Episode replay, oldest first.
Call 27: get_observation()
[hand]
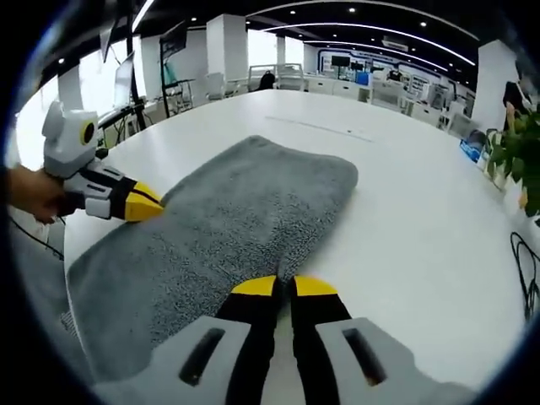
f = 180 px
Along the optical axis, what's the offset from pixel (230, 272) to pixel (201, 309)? -0.023 meters.
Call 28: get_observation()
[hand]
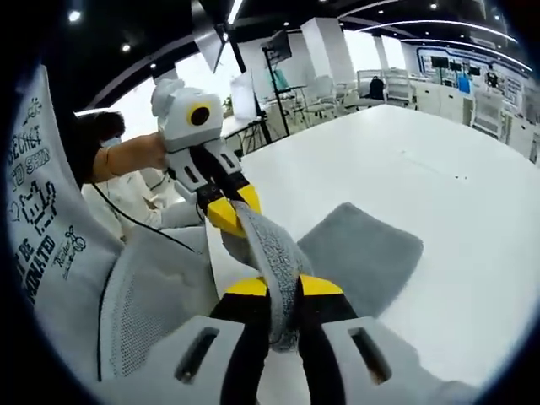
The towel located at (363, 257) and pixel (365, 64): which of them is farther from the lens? It would be pixel (365, 64).
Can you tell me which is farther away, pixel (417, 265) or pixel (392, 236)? Pixel (392, 236), I'd say.
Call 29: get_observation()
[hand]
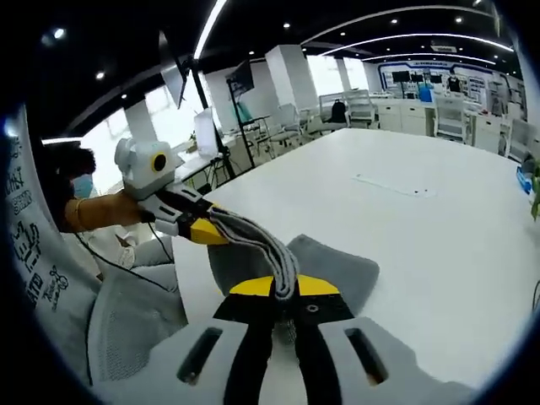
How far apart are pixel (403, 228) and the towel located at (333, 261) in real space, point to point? roughly 0.169 meters
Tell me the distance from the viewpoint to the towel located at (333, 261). Approximately 0.296 meters.
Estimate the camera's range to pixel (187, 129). Pixel (187, 129) sits about 3.974 meters away.
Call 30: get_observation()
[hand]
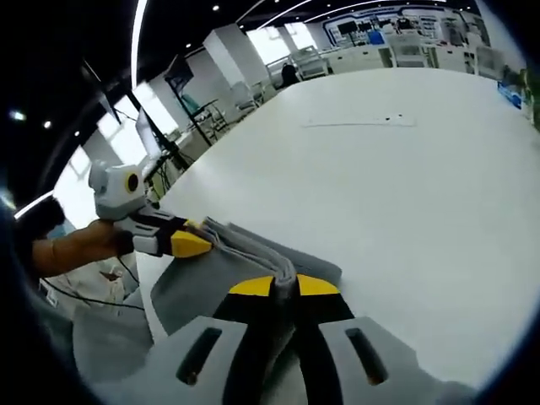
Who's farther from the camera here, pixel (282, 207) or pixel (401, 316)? Looks like pixel (282, 207).
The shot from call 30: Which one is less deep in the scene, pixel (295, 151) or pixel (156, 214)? Pixel (156, 214) is closer to the camera.
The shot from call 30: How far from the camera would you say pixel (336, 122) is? Its depth is about 0.369 meters.
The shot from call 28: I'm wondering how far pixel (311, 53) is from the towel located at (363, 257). Looks like 5.051 meters.
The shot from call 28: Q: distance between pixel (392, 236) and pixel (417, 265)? The distance is about 0.071 meters.
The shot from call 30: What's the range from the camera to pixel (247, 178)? 0.375 meters, roughly.
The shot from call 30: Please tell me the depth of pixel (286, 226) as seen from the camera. I'd estimate 0.235 meters.
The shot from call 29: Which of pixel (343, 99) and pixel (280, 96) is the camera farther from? Pixel (280, 96), by depth.
